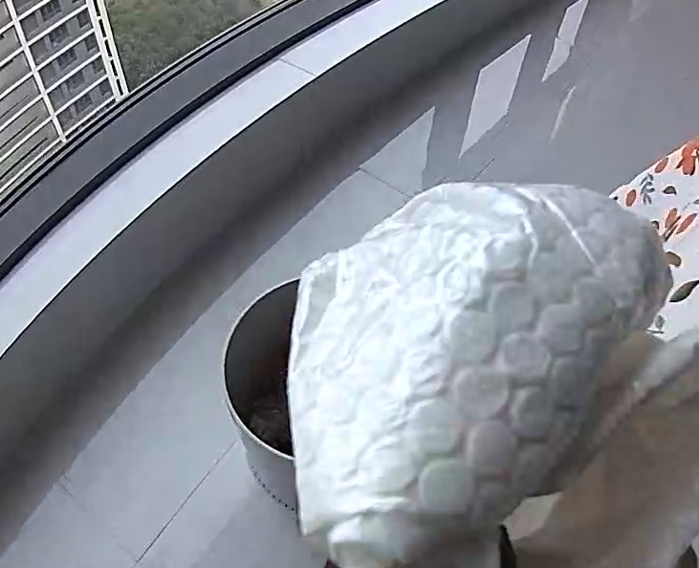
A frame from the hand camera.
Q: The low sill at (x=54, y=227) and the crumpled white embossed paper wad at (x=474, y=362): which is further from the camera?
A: the low sill
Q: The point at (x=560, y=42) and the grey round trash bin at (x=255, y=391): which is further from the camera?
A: the point at (x=560, y=42)
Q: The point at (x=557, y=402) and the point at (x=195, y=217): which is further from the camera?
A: the point at (x=195, y=217)
